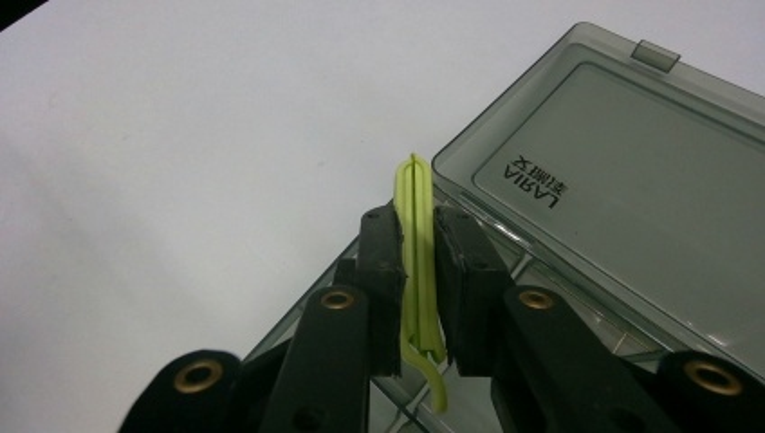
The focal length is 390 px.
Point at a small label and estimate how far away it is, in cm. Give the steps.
Position in the image: (527, 175)
Edge pixels: (509, 164), (560, 198)
Apparent size = √((560 − 509)² + (198 − 164)²) = 61 px
True size ≈ 2.6 cm
Depth = focal length × true size / apparent size = 390 × 2.6 / 61 = 16.6 cm
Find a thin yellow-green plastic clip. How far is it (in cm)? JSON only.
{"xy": [412, 195], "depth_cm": 9.0}
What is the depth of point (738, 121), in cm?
17.4
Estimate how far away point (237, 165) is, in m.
0.204
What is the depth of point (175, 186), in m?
0.203
